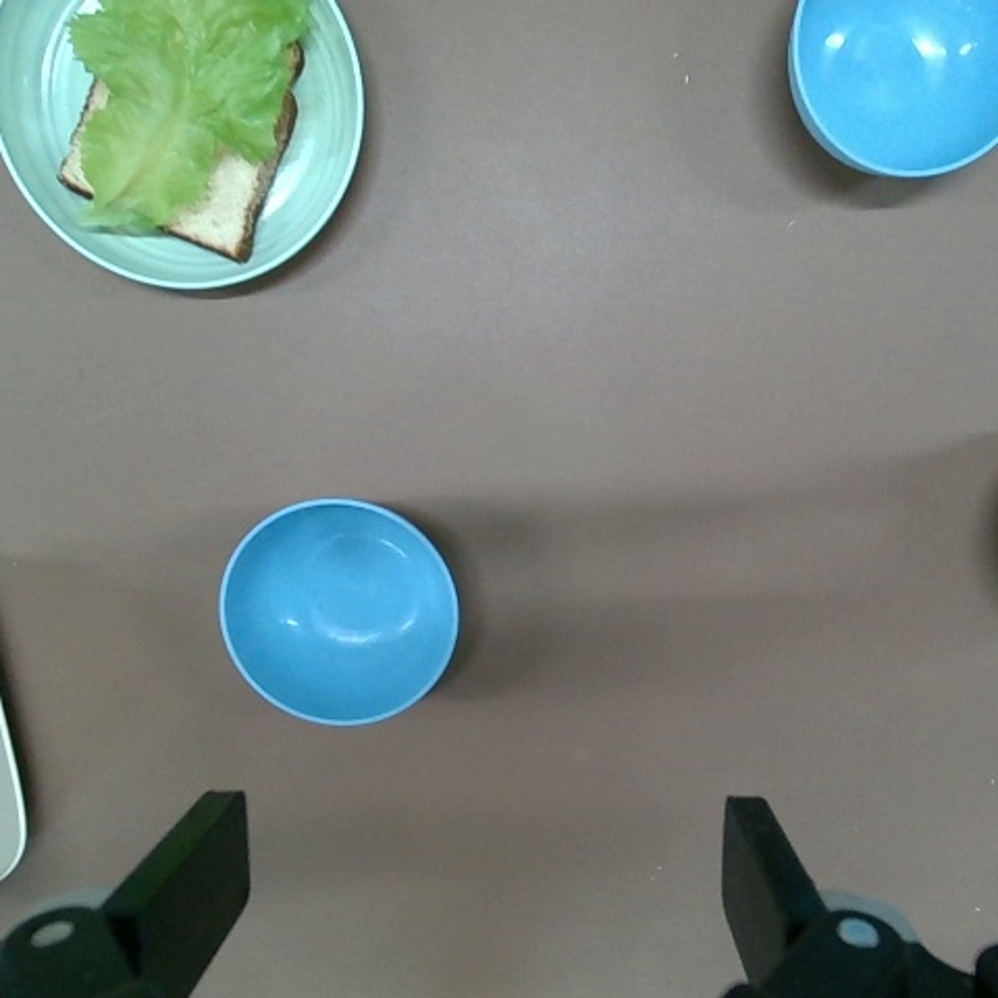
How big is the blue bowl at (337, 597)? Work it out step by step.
Actual size ≈ 13.3 cm
Opposite edges: (221, 612), (458, 612)
Size in pixels = 458 - 221 = 237 px
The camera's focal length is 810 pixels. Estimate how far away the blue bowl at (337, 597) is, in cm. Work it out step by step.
Depth = focal length × actual size / size in pixels = 810 × 13.3 / 237 = 45.5 cm
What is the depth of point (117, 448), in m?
0.490
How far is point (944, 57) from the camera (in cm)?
44.5
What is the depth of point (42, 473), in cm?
49.1
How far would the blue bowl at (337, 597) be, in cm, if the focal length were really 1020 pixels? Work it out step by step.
Depth = focal length × actual size / size in pixels = 1020 × 13.3 / 237 = 57.2 cm
